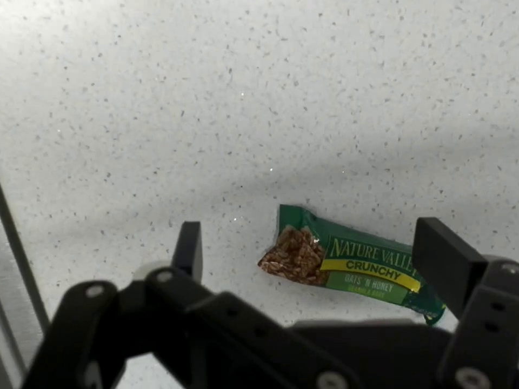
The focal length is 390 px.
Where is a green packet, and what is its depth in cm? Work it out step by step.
Pixel: (334, 257)
Opposite edges: (349, 291), (369, 233)
Apparent span = √((369 − 349)² + (291 − 233)²) = 61 px
Real span ≈ 3.9 cm
Depth = focal length × real span / apparent span = 390 × 3.9 / 61 = 24.9 cm
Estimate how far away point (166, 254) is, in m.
0.279
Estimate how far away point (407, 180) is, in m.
0.262
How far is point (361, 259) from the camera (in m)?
0.252
